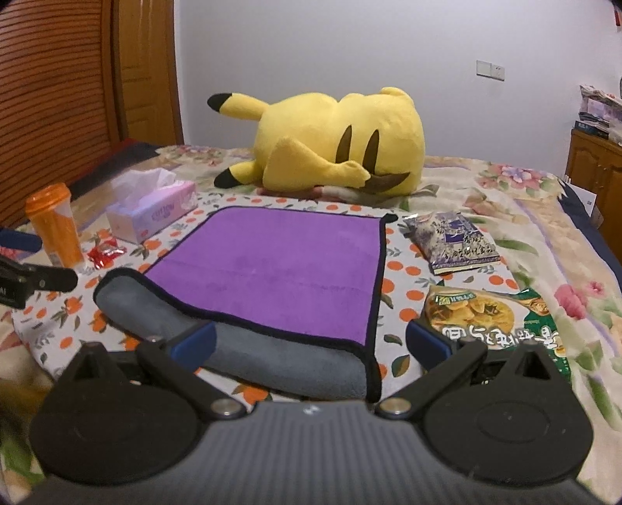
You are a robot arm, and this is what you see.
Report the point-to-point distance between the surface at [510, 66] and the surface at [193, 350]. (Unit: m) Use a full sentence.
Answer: The direct distance between the surface at [510, 66] and the surface at [193, 350] works out to 1.787 meters.
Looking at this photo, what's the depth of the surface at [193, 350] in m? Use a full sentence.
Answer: From the viewpoint of this photo, the surface at [193, 350] is 0.103 meters away.
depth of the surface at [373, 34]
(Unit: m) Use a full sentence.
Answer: The distance from the camera to the surface at [373, 34] is 1.175 meters.
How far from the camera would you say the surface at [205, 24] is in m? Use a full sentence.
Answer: In this image, the depth of the surface at [205, 24] is roughly 1.323 meters.
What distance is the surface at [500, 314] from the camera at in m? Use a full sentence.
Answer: The surface at [500, 314] has a depth from the camera of 0.213 meters.
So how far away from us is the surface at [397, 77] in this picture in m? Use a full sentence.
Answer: The range from the camera to the surface at [397, 77] is 1.276 meters.
